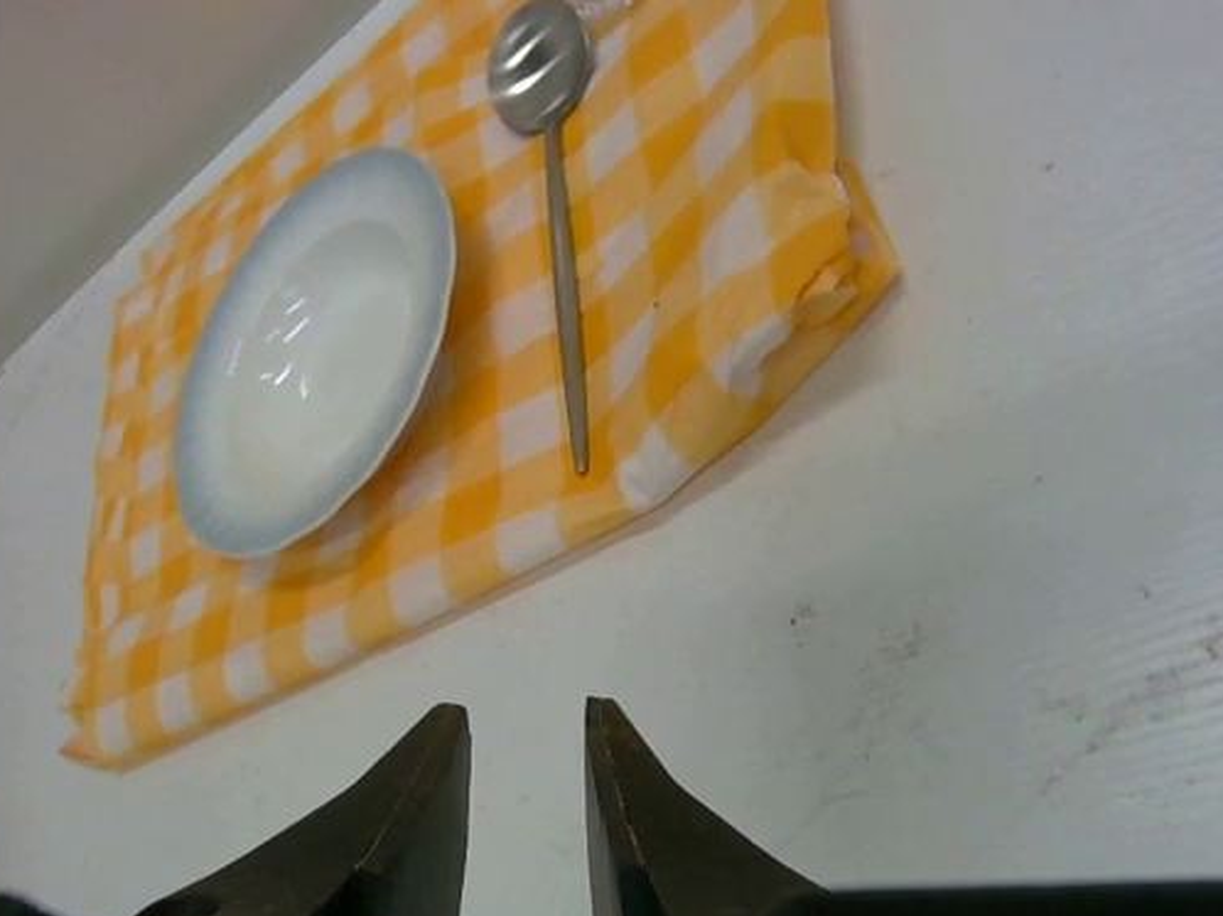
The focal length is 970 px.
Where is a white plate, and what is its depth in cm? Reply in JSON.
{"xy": [322, 332], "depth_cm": 43.2}
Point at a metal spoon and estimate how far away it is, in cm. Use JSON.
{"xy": [541, 55], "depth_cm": 37.8}
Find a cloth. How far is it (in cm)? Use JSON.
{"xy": [733, 246], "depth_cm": 26.7}
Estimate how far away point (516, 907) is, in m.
0.299
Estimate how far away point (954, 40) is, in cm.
28.2
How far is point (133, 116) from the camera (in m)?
0.623
